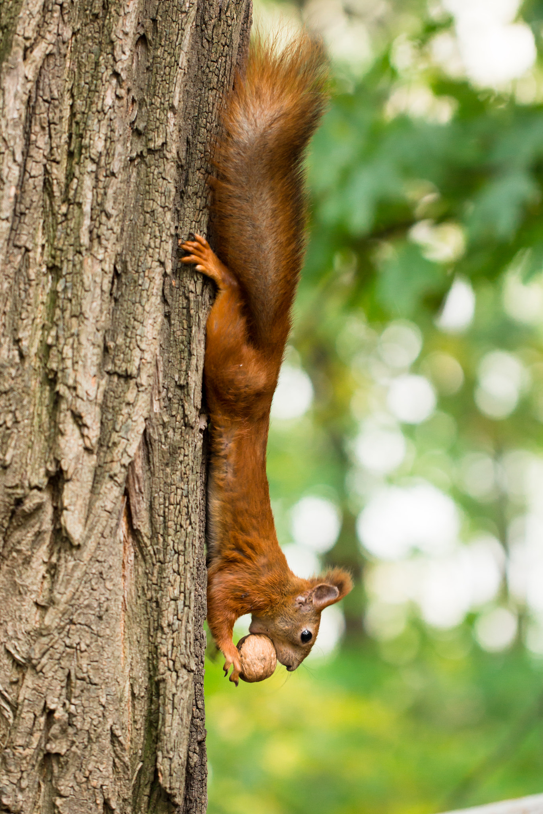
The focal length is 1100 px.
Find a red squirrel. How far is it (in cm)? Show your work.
Pixel: (257, 347)
Edges: (238, 679), (262, 44)
Size in the image = sqrt((262 - 238)^2 + (679 - 44)^2) = 635 px
Actual size: about 42.2 cm
Distance = focal length * actual size / size in the image = 1100 * 42.2 / 635 = 73.1 cm
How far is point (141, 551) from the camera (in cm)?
65.2
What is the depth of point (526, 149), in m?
1.01
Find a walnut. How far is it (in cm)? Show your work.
Pixel: (256, 657)
Edges: (256, 633), (257, 681)
Size in the image = sqrt((257 - 256)^2 + (681 - 633)^2) = 48 px
Actual size: about 3.3 cm
Distance = focal length * actual size / size in the image = 1100 * 3.3 / 48 = 75.6 cm
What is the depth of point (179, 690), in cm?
65.2
